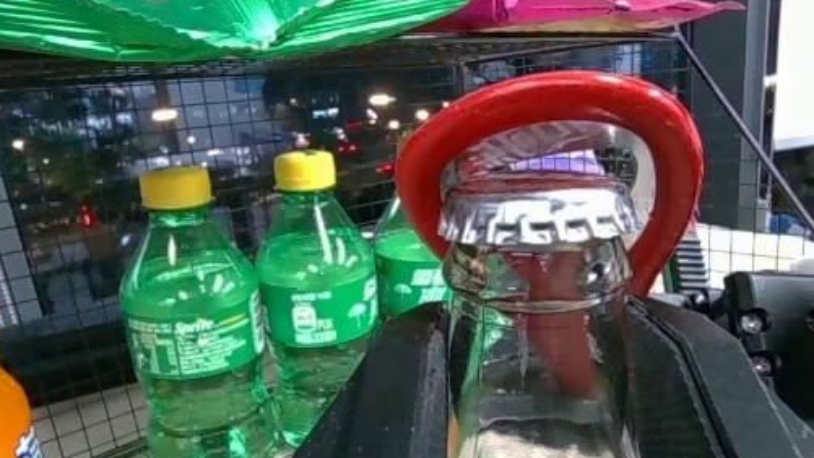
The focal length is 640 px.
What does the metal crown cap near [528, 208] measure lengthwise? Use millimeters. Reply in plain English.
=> The longest visible dimension of the metal crown cap near [528, 208] is 28 millimeters.
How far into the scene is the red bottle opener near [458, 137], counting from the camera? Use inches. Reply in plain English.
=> In this image, the depth of the red bottle opener near [458, 137] is roughly 3.7 inches.
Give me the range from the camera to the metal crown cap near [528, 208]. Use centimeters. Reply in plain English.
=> The estimated depth of the metal crown cap near [528, 208] from the camera is 9.0 centimeters.
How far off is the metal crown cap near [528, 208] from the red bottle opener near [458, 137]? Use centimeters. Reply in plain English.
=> The distance separating the red bottle opener near [458, 137] and the metal crown cap near [528, 208] is roughly 1.5 centimeters.
